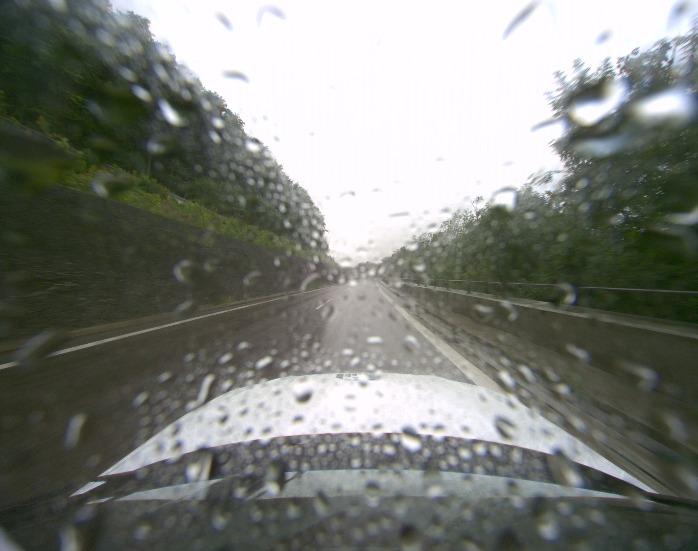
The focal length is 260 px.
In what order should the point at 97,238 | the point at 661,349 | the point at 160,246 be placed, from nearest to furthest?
the point at 661,349 → the point at 97,238 → the point at 160,246

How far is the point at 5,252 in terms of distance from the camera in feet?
20.5

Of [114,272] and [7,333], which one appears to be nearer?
[7,333]

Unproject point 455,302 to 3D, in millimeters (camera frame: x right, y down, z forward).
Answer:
(3601, 997, 9257)

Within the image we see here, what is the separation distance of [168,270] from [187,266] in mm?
1324

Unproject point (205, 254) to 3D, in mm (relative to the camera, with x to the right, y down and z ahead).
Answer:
(-8274, -1046, 14559)

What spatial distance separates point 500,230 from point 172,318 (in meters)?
16.5

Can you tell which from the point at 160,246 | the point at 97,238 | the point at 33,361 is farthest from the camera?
the point at 160,246

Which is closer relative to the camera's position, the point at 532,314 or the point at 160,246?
the point at 532,314

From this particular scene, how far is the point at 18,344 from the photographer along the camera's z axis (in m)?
5.70

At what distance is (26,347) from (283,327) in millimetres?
5343

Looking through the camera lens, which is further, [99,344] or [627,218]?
[627,218]

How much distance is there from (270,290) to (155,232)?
10.9 meters

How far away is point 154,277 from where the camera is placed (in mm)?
10394

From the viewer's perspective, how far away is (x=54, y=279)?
700 cm

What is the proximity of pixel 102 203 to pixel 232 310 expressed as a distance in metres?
6.18

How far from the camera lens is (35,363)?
197 inches

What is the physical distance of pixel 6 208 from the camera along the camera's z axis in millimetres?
6565

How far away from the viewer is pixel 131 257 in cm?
971

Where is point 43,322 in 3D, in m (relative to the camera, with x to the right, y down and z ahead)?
(-7.68, 1.18, 6.47)

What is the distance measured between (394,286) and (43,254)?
2629cm

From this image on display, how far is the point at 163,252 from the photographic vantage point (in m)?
11.4

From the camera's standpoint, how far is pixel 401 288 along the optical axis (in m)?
23.3
